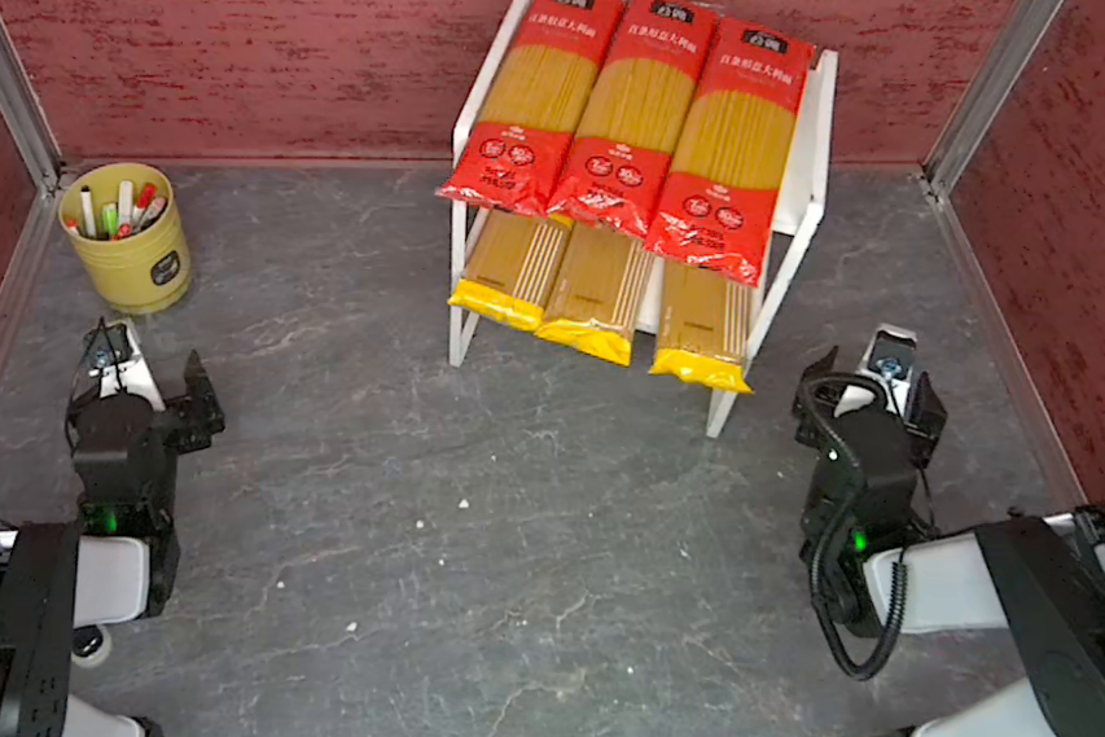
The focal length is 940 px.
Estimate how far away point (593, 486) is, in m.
0.95
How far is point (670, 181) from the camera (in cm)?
73.2
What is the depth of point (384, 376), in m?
1.04
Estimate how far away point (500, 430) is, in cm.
99.1
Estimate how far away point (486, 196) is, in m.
0.73
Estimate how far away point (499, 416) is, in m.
1.00
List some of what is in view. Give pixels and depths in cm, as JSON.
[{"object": "yellow pen holder cup", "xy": [127, 235], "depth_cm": 95.3}]
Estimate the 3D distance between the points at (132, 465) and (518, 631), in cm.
38.8
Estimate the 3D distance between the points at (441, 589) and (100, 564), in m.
0.34
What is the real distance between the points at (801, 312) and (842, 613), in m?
0.45
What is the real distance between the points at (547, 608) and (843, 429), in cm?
32.7
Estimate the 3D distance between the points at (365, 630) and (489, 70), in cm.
51.8
